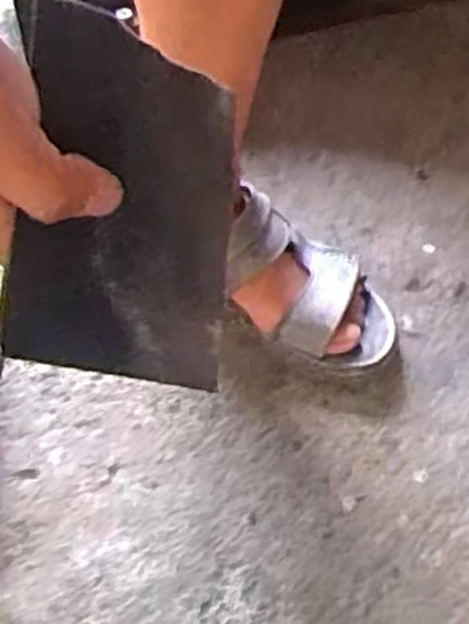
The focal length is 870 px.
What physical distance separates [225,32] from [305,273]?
214 mm

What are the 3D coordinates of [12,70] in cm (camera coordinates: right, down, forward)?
(-7.5, -8.2, 30.4)

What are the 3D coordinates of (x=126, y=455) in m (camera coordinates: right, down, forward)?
(-0.082, 0.110, 0.662)

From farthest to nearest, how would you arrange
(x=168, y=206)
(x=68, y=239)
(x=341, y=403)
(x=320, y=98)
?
(x=320, y=98), (x=341, y=403), (x=168, y=206), (x=68, y=239)

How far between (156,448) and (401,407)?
0.653 feet

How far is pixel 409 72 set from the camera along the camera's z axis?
3.196 feet

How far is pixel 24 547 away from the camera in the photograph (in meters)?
0.617

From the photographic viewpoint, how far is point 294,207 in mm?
826

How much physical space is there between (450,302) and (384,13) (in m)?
0.430

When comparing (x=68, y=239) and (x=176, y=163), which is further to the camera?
(x=176, y=163)

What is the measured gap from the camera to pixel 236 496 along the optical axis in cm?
64.2

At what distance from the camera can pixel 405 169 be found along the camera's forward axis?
0.866 metres

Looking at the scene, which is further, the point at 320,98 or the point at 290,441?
the point at 320,98

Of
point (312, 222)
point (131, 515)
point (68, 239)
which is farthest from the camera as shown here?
point (312, 222)

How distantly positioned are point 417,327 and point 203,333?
40.2cm

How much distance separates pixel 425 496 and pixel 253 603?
155mm

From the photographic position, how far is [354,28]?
1.012 m

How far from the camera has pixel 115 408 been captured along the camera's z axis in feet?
2.259

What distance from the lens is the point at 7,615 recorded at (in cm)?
58.5

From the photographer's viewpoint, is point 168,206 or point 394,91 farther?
point 394,91

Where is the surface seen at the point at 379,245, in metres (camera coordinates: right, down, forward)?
(0.135, -0.061, 0.812)

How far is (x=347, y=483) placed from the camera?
0.650m

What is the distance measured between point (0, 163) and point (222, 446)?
0.412 m
